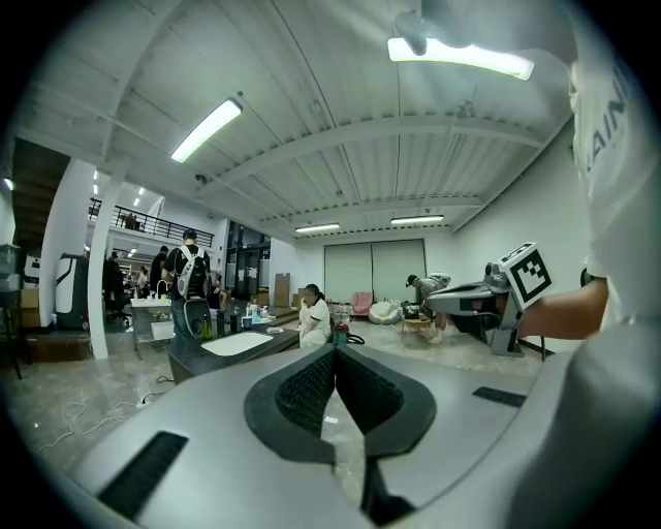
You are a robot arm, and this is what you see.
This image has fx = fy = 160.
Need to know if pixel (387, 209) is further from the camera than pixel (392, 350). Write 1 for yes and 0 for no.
1
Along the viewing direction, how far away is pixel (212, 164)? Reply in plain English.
Along the camera's viewing axis, pixel (212, 164) is 5.9 ft out.
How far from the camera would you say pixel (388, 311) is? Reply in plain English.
The camera depth at pixel (388, 311) is 14.2 ft.
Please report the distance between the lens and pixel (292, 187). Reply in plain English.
From the lens, pixel (292, 187) is about 8.7 ft away.
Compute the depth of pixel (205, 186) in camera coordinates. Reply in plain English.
The range from the camera to pixel (205, 186) is 7.3 ft.
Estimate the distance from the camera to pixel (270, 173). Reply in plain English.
The camera sees pixel (270, 173) at a depth of 7.3 ft.
